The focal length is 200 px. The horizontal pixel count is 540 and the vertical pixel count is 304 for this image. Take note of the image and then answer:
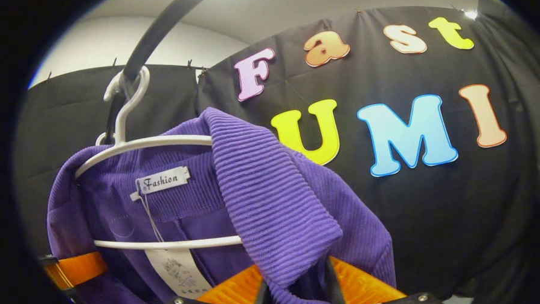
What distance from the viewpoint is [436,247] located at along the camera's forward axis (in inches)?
18.88

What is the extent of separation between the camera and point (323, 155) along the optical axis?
2.684ft

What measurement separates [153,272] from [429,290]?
1114 mm

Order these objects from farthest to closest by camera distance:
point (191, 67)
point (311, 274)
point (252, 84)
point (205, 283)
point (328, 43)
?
point (191, 67) > point (252, 84) > point (328, 43) > point (205, 283) > point (311, 274)

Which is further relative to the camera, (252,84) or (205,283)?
(252,84)

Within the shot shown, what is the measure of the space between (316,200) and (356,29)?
1078 millimetres

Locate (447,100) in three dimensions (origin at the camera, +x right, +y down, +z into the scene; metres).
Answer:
(0.696, -0.269, 0.509)

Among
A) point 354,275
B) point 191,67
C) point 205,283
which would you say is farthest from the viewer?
point 191,67

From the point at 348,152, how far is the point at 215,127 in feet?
2.375

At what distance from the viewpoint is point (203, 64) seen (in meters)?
1.892

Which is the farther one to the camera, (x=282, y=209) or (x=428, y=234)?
(x=428, y=234)

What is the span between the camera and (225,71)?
1.244m

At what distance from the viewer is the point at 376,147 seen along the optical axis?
0.684m

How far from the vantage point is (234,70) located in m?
1.196

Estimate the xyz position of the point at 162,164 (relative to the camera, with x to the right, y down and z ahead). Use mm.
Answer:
(-90, 9, 145)

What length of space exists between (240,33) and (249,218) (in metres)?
3.066

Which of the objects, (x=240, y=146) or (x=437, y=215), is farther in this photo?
(x=437, y=215)

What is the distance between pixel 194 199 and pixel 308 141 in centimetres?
77.1

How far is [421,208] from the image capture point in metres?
0.548

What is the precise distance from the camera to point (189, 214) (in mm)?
143

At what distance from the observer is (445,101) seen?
516 mm

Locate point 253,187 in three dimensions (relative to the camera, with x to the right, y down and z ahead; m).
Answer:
(-0.009, 0.022, 0.107)

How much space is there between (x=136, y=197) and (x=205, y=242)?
7.7cm
